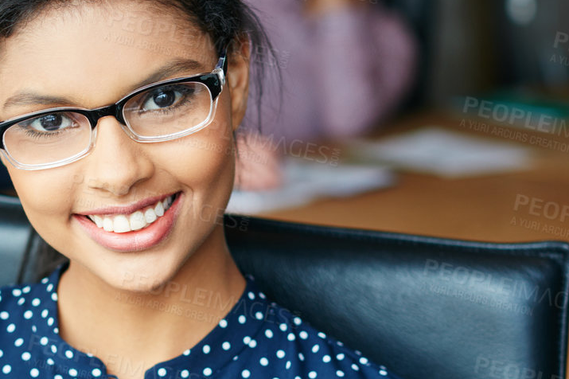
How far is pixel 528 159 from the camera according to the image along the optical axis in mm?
2656

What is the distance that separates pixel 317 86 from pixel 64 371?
211 centimetres

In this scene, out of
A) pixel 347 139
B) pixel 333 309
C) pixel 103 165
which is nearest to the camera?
pixel 103 165

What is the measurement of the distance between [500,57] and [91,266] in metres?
6.81

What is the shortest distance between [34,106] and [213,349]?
249 millimetres

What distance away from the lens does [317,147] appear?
2797 mm

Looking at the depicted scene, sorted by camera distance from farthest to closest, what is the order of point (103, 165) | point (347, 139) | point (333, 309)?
point (347, 139) > point (333, 309) > point (103, 165)

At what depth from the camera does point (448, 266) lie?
1.05 m

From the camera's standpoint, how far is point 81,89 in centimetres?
89

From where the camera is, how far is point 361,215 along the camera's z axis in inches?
83.7

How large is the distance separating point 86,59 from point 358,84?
2.13 meters

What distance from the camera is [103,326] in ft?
3.29

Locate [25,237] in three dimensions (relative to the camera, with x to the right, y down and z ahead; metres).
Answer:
(-0.26, 0.05, 1.20)

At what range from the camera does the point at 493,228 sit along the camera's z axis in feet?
6.86

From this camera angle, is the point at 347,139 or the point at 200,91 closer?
the point at 200,91

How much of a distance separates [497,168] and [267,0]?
2.64 ft

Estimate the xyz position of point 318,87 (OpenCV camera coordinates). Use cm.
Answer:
(8, -26, 304)

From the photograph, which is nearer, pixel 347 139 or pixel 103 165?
pixel 103 165

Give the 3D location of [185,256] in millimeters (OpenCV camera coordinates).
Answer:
(-78, 53, 942)

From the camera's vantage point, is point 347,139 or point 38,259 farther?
point 347,139

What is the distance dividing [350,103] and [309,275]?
193 centimetres

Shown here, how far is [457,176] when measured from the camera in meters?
2.50

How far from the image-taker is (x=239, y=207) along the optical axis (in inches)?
80.5
